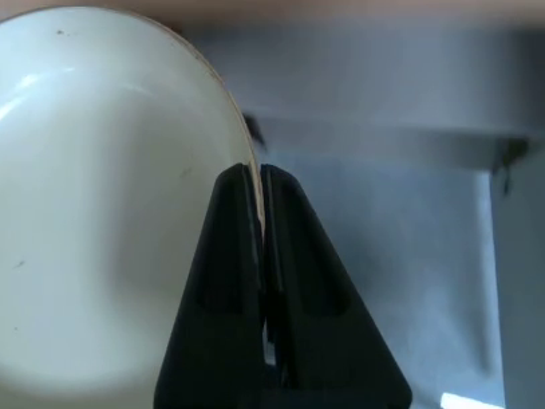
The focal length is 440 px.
Which of the spot at (438, 154) and the spot at (437, 360) is at the greater distance from the camera? The spot at (437, 360)
Give the depth of the spot at (126, 78) relative to the camera. Around 149 millimeters
what is distance of the spot at (153, 71) to the camera Around 144 millimeters
Where along the depth axis is the spot at (441, 307), counting from the camera? Around 849 millimeters
Camera-to-spot at (142, 329) range? Around 147 millimeters
